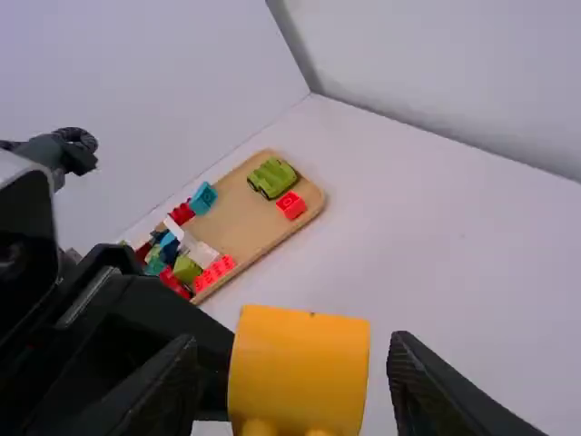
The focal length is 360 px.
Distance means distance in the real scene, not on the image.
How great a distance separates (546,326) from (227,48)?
2.252 ft

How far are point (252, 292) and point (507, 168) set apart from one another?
1.066 feet

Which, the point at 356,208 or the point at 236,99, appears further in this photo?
the point at 236,99

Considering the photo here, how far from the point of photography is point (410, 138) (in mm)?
512

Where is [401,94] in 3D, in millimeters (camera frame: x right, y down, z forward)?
(170, -199, 549)

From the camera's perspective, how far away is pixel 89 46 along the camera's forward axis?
613 millimetres

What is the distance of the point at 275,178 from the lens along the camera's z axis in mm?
566

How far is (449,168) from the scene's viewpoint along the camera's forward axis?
1.413ft

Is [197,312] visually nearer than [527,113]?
Yes

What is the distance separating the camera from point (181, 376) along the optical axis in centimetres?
8.2

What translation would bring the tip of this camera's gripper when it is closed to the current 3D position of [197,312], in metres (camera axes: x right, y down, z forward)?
(-0.032, -0.005, 0.023)

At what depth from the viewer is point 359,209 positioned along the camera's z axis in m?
0.46

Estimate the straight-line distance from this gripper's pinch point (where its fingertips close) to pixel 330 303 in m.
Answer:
0.28

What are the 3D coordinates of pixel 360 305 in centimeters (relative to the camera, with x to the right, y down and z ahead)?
(6.9, 8.3, 35.3)

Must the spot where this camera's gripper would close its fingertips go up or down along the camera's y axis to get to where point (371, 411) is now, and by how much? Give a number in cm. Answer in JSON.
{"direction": "down", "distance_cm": 11.5}

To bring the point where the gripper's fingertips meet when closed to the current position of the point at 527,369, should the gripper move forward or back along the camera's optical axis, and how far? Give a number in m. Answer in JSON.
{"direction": "forward", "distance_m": 0.155}

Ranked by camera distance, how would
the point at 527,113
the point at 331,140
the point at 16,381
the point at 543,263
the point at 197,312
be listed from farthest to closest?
the point at 331,140, the point at 527,113, the point at 543,263, the point at 197,312, the point at 16,381

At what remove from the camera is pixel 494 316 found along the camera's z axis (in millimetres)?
286

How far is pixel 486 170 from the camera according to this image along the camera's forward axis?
40.1 cm

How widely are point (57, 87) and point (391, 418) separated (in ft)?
2.34

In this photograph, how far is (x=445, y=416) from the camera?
0.06 meters

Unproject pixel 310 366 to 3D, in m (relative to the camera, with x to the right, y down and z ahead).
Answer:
(0.004, 0.032, 0.080)

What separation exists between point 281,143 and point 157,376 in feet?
2.18

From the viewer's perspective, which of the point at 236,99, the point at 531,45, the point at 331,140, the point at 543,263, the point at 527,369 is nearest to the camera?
the point at 527,369

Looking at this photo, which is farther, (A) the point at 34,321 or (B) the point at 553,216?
(B) the point at 553,216

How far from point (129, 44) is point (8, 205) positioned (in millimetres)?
682

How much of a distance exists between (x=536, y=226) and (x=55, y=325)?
0.37 meters
